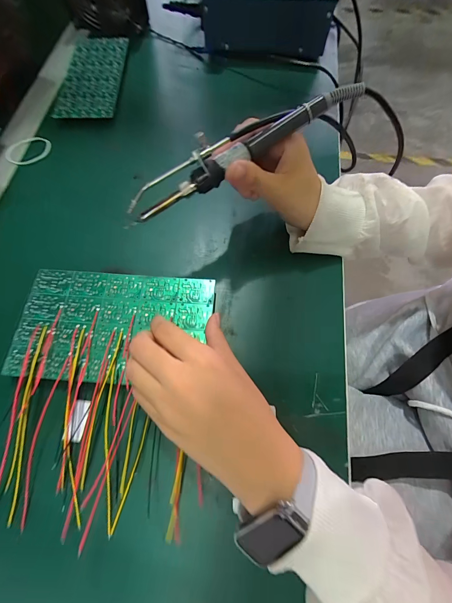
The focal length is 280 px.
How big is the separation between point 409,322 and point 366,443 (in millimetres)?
149

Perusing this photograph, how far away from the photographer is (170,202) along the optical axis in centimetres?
23.5

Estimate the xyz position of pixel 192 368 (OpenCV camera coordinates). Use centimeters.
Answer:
(-2.2, 4.5, 19.0)

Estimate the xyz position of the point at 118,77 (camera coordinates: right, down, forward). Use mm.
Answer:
(-151, -315, 400)

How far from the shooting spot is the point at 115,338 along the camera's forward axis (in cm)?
25.6

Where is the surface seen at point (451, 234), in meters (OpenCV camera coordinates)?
(0.224, -0.066, 0.283)

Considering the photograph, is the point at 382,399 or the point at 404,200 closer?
the point at 404,200

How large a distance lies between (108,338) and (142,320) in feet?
0.112

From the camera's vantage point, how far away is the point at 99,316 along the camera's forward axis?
264 mm

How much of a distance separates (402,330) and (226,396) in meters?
0.258

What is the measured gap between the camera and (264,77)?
394 mm

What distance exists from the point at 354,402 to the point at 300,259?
0.178 m

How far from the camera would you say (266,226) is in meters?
0.313

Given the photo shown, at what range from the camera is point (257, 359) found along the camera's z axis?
0.863 ft

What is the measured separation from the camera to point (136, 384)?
0.661 feet

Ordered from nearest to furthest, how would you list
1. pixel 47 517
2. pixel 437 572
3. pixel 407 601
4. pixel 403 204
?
pixel 407 601 → pixel 437 572 → pixel 47 517 → pixel 403 204

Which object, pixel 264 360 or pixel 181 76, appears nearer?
pixel 264 360

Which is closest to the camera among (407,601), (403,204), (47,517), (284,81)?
(407,601)

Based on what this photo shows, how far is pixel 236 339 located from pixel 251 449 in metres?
0.108

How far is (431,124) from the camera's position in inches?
48.92

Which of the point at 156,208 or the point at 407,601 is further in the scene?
the point at 156,208

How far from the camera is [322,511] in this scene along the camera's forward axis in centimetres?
16.4

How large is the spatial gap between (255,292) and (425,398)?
0.209m
